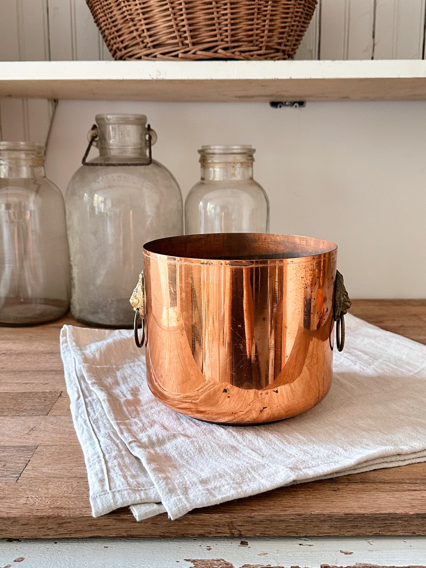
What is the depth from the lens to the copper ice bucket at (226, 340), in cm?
45.5
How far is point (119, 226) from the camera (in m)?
0.819
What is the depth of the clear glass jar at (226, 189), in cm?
84.9
